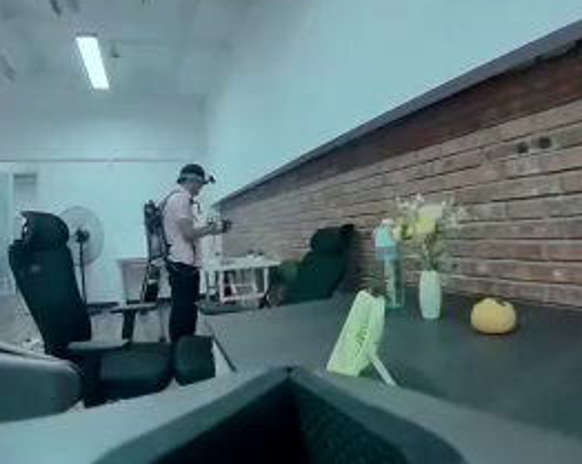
<question>Which is further into the scene, the spot at (258, 287) or the spot at (356, 265)? Tell me briefly.</question>
<answer>The spot at (258, 287) is the farther one.</answer>
<question>For this image, determine the depth of the spot at (29, 165). Tell me briefly.</question>
<answer>4.08 m or so.</answer>
<question>From this vantage point, how far off is the spot at (141, 196)? Tell me briefly.</question>
<answer>4.63 m.</answer>
<question>Does the spot at (403, 298) appear deeper in the image than the spot at (214, 209)? (yes/no)</question>
<answer>No</answer>
<question>the depth at the spot at (269, 136)? Tell me briefly.</question>
<answer>The spot at (269, 136) sits about 2.42 m away.</answer>
<question>Kindly provide the distance between the spot at (214, 209) and the spot at (141, 196). Tell me briefly.</question>
<answer>About 1.10 m, straight-line.</answer>
